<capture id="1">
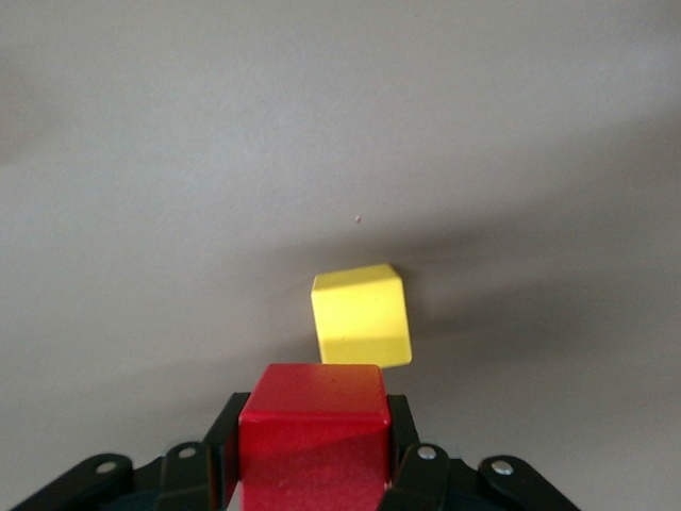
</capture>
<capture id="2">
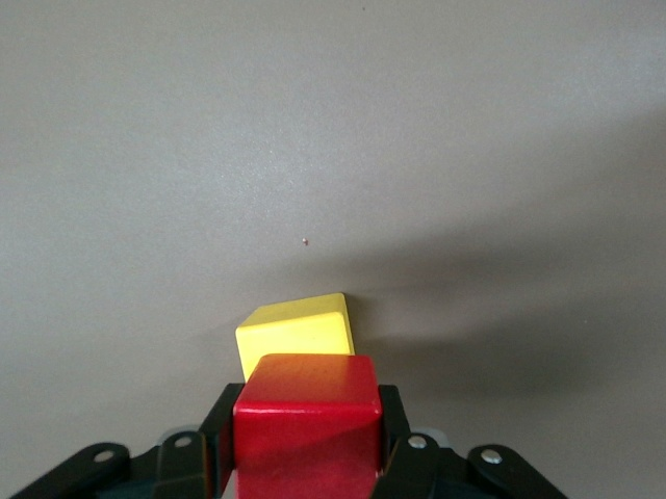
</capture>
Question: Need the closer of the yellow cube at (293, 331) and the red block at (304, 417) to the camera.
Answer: The red block.

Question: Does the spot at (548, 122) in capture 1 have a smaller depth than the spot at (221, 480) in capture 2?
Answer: No.

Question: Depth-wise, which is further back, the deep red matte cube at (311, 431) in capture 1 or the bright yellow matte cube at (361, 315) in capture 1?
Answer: The bright yellow matte cube.

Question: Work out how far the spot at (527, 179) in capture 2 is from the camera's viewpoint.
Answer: 21.5 cm.

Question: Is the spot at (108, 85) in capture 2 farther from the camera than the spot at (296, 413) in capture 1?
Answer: Yes.

